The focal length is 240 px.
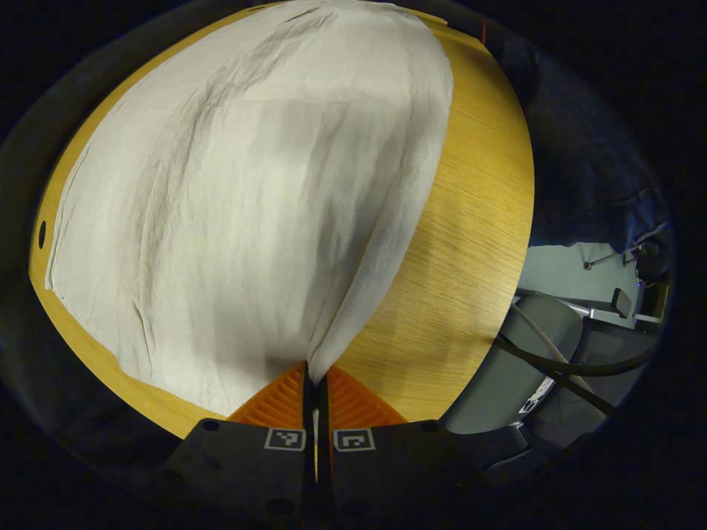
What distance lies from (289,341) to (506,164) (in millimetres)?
197

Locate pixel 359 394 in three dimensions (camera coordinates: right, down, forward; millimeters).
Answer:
(5, 69, 96)

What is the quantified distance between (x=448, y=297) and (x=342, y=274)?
6.7 centimetres

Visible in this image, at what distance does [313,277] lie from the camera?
12.5cm

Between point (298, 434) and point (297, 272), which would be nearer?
point (298, 434)

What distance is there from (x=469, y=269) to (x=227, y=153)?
0.169 m

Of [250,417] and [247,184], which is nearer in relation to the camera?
[250,417]

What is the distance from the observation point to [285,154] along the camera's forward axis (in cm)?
11.6

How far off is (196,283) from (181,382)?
10.7 cm

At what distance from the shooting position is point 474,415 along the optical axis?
34.5cm

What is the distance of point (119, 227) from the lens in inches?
4.74

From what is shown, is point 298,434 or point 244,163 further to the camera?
point 244,163

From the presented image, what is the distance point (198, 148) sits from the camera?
11.2 centimetres

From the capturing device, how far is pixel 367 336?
138mm

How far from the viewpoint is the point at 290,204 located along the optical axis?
0.390 ft

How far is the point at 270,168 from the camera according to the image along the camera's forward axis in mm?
117

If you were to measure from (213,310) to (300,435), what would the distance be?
103mm

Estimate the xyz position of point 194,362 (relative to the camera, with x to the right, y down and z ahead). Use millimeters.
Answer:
(-114, 83, 130)

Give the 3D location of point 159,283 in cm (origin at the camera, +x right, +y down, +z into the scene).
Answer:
(-13.3, 1.4, 12.2)

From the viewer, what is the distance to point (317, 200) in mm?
119

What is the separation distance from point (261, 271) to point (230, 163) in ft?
0.257
